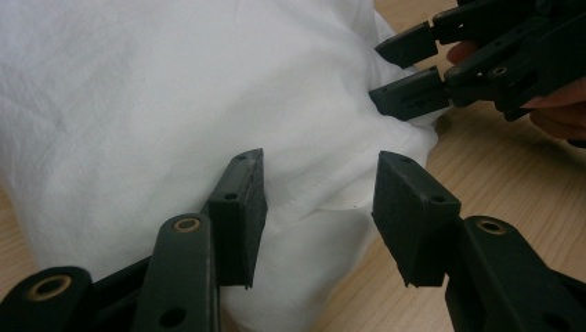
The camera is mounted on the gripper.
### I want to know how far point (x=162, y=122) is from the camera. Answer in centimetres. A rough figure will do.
Point (x=162, y=122) sits about 12 cm away.

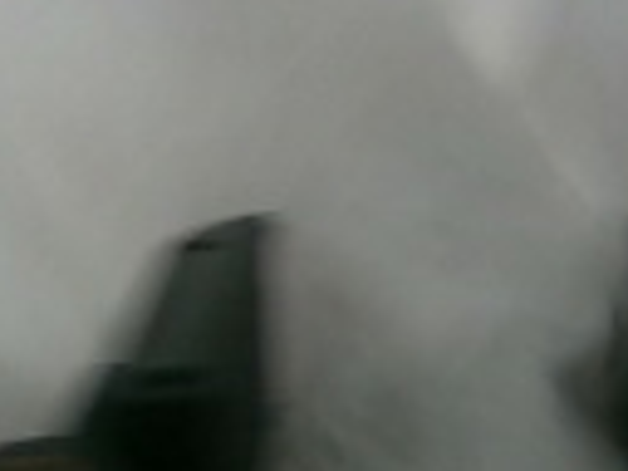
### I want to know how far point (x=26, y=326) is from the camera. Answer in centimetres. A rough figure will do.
Point (x=26, y=326) sits about 12 cm away.

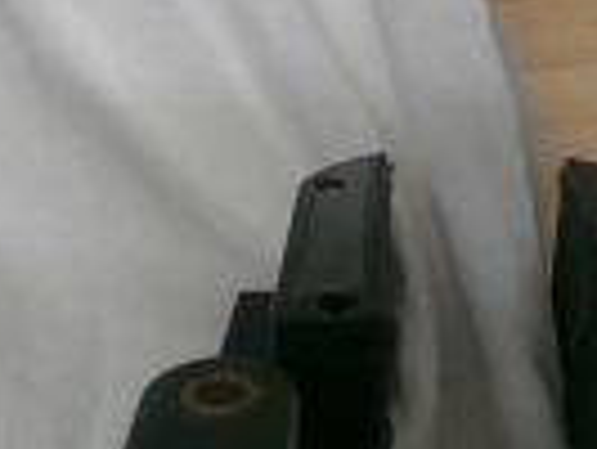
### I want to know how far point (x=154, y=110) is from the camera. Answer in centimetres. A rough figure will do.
Point (x=154, y=110) sits about 12 cm away.

